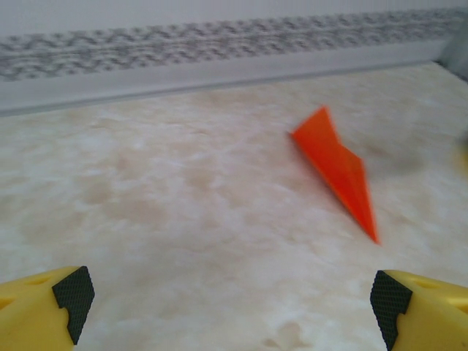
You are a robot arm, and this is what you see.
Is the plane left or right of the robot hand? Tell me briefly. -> Right.
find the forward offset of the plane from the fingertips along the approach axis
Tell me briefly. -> Roughly 28.1 centimetres ahead of the tips.
